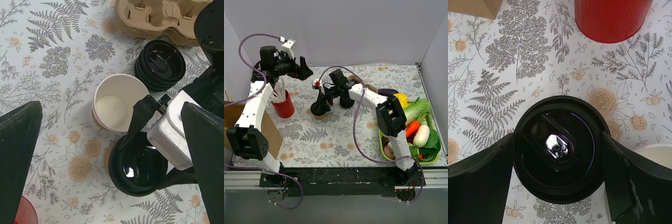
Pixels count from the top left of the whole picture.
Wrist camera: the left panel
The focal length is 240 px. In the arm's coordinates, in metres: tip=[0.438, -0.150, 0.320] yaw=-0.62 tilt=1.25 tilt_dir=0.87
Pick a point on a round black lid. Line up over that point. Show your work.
Round black lid: at (146, 165)
Spot straight below the gripper: (73, 148)
Offset right in the image ≈ 0.094 m
Offset up in the image ≈ -0.029 m
Image right, in the arm's axes = (cos(yaw), sin(yaw)) = (cos(-0.62), sin(-0.62)) = (0.814, -0.581)
Image up, in the arm's axes = (-sin(yaw), cos(yaw)) = (0.581, 0.814)
Move = offset right · image right + offset up · image up = 0.094 · (0.814, -0.581) + (-0.029) · (0.581, 0.814) = (0.060, -0.078) m
New position = tip + move = (0.438, -0.150) + (0.060, -0.078) = (0.498, -0.228) m
Length of the move = √(0.060² + (-0.078)²) = 0.098 m
Lined up to begin with (within 0.02 m)? 0.098 ≥ 0.02, so no
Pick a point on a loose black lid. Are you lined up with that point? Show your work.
Loose black lid: at (164, 64)
Spot straight below the gripper: (73, 148)
Offset right in the image ≈ 0.157 m
Offset up in the image ≈ 0.156 m
Image right, in the arm's axes = (cos(yaw), sin(yaw)) = (cos(-0.62), sin(-0.62)) = (0.814, -0.581)
Image up, in the arm's axes = (-sin(yaw), cos(yaw)) = (0.581, 0.814)
Move = offset right · image right + offset up · image up = 0.157 · (0.814, -0.581) + 0.156 · (0.581, 0.814) = (0.218, 0.036) m
New position = tip + move = (0.438, -0.150) + (0.218, 0.036) = (0.656, -0.114) m
Length of the move = √(0.218² + 0.036²) = 0.221 m
Lined up (within 0.02 m)? 0.221 ≥ 0.02, so no
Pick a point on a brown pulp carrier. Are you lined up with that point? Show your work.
Brown pulp carrier: at (159, 11)
Spot straight below the gripper: (73, 148)
Offset right in the image ≈ 0.144 m
Offset up in the image ≈ 0.258 m
Image right, in the arm's axes = (cos(yaw), sin(yaw)) = (cos(-0.62), sin(-0.62)) = (0.814, -0.581)
Image up, in the arm's axes = (-sin(yaw), cos(yaw)) = (0.581, 0.814)
Move = offset right · image right + offset up · image up = 0.144 · (0.814, -0.581) + 0.258 · (0.581, 0.814) = (0.267, 0.126) m
New position = tip + move = (0.438, -0.150) + (0.267, 0.126) = (0.705, -0.024) m
Length of the move = √(0.267² + 0.126²) = 0.295 m
Lined up (within 0.02 m)? 0.295 ≥ 0.02, so no
